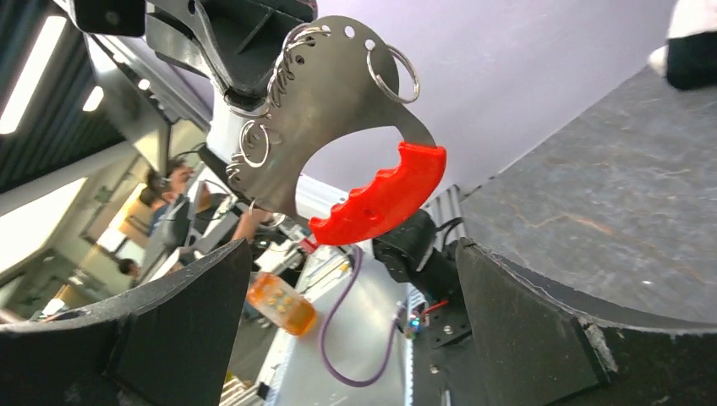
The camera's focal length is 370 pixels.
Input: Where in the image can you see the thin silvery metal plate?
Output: 325,110
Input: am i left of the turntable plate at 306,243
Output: I'd need a view that shows the turntable plate, and this one doesn't.
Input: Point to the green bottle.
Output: I don't see the green bottle anywhere in the frame.
